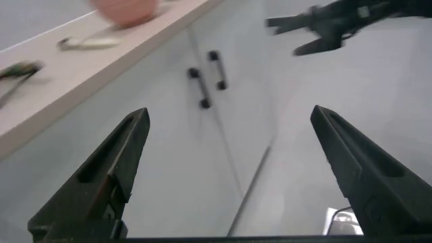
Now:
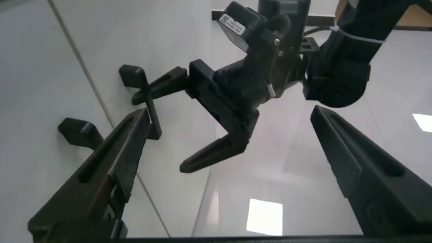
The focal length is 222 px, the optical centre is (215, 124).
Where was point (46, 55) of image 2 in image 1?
[192, 45]
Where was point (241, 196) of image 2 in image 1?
[302, 167]
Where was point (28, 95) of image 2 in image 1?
[187, 58]
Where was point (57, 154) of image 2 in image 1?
[191, 83]
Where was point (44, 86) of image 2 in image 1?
[190, 56]
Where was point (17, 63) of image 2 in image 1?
[185, 47]
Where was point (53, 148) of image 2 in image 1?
[191, 80]
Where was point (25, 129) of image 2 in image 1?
[185, 70]
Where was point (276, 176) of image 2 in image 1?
hidden
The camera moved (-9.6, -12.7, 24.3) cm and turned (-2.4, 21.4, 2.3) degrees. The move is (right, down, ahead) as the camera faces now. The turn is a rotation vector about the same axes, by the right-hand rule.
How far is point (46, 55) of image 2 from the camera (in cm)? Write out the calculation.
Same point in image 1: (192, 45)
Lens distortion: small
Without the rotation = (192, 45) rotated by (2.4, -21.4, -2.3) degrees = (95, 27)
Disparity in x = 95 - 46 = 49 px
Pixels from centre = 95 - 215 = -120 px
Depth = (focal length · move right - pixels from centre · move ahead) / disparity = (222 · (-9.6) - (-120) · 24.3) / 49 = (-2131.2 - (-2916)) / 49 = 784.8 / 49 = 16.0 cm
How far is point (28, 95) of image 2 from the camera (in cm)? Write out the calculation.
Same point in image 1: (187, 58)
Lens distortion: small
Without the rotation = (187, 58) rotated by (2.4, -21.4, -2.3) degrees = (89, 41)
Disparity in x = 89 - 28 = 61 px
Pixels from centre = 89 - 215 = -126 px
Depth = (focal length · move right - pixels from centre · move ahead) / disparity = (222 · (-9.6) - (-126) · 24.3) / 61 = (-2131.2 - (-3061.8)) / 61 = 930.6 / 61 = 15.3 cm
